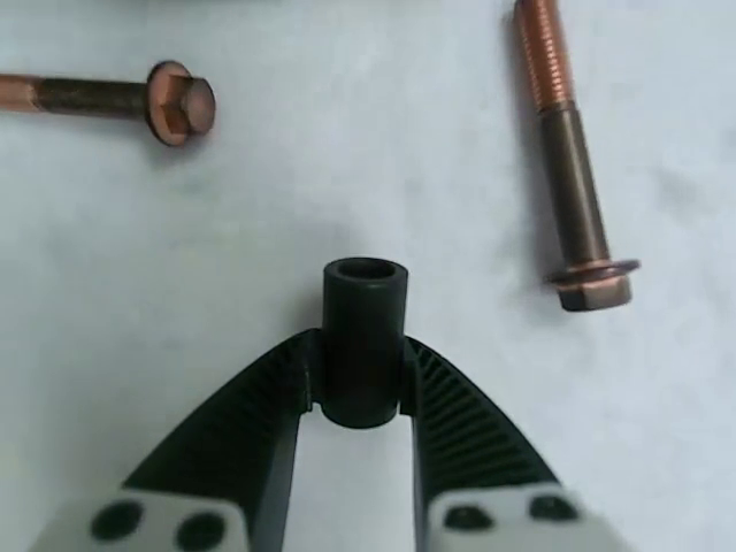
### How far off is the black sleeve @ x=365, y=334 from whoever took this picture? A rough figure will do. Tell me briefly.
Somewhere near 0.12 meters.

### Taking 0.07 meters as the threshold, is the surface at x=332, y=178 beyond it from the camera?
yes

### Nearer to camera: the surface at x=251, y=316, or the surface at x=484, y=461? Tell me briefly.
That's the surface at x=484, y=461.

